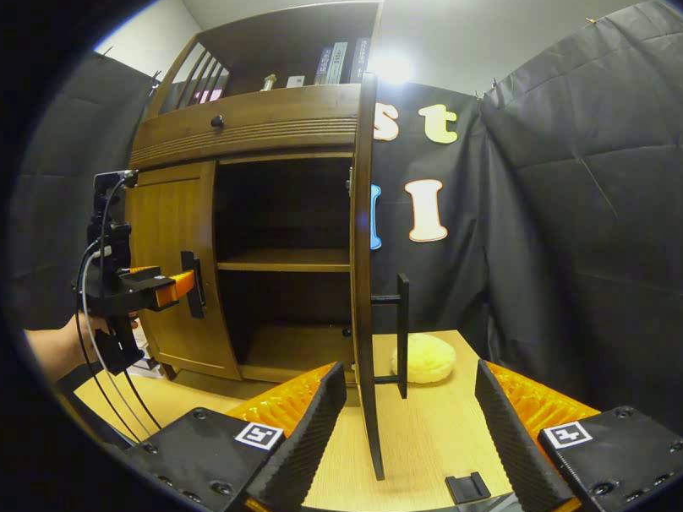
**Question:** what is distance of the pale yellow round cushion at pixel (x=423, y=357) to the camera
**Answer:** 60.4 centimeters.

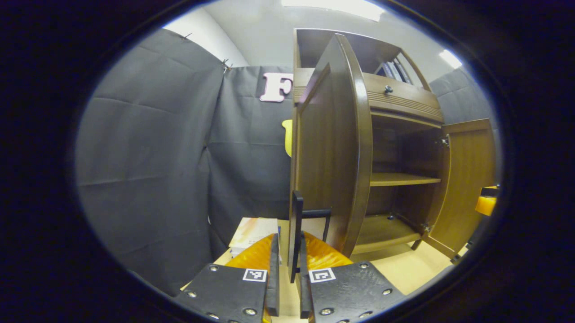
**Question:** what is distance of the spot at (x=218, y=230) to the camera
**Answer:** 87.4 centimeters.

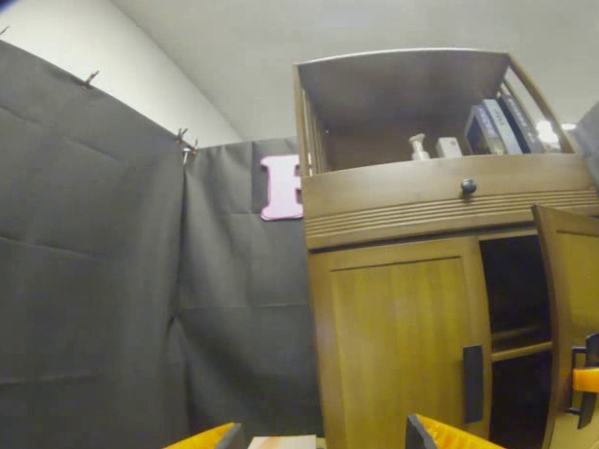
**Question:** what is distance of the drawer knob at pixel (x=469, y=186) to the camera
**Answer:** 49.3 centimeters.

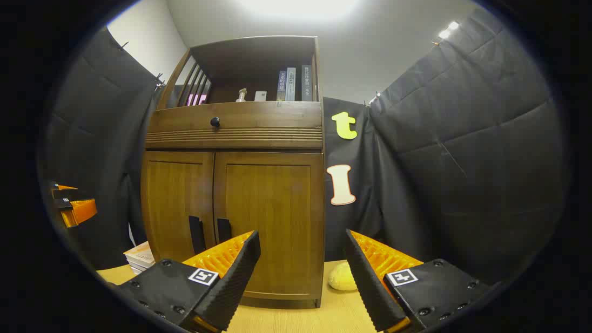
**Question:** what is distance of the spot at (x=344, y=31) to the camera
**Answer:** 108.6 centimeters.

